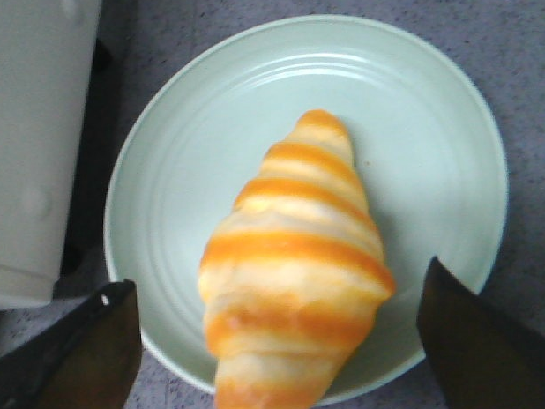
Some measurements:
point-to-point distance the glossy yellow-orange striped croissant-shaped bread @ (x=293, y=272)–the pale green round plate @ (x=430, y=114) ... 120 millimetres
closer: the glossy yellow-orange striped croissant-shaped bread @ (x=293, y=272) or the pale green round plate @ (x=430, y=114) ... the glossy yellow-orange striped croissant-shaped bread
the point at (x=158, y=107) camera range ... 252 millimetres
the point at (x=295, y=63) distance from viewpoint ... 254 millimetres
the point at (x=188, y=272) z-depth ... 234 millimetres
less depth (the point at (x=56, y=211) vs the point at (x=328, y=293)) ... the point at (x=328, y=293)
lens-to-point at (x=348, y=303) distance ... 164 millimetres
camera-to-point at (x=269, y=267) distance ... 165 millimetres
